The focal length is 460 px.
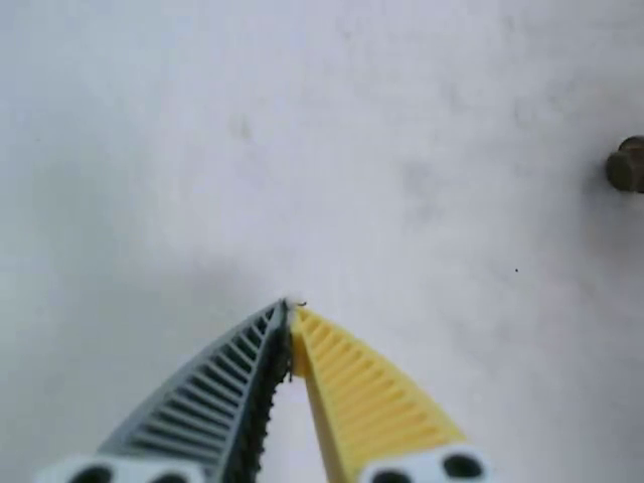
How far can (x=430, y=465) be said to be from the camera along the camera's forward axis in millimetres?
76

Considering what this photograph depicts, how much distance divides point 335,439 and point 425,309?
0.256ft

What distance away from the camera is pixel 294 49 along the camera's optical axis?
0.558ft

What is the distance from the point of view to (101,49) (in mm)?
178

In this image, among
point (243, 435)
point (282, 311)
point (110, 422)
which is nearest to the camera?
point (243, 435)

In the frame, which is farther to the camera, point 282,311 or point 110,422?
point 110,422

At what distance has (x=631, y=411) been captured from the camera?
0.145 meters

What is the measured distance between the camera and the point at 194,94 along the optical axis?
17.2 cm

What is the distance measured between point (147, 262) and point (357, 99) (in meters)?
0.096

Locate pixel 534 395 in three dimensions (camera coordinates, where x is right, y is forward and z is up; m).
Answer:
(0.072, 0.148, -0.052)

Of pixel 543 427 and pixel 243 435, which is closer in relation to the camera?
pixel 243 435

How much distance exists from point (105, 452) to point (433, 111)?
141mm

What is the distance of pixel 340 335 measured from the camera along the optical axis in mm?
117

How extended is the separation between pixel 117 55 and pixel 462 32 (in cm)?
13.0

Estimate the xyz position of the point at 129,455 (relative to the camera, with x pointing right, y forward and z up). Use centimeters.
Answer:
(-3.1, 7.8, -3.7)

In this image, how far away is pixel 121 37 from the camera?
0.582ft

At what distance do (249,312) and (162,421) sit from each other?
74 mm

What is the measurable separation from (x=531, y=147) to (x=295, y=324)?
10.3cm

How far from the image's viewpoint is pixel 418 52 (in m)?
0.165

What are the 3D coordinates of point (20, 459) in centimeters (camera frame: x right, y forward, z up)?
(-10.4, 16.2, -8.0)

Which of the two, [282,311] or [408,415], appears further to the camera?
[282,311]

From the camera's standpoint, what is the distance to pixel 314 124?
0.545ft

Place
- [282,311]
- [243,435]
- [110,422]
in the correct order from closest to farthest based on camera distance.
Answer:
[243,435], [282,311], [110,422]
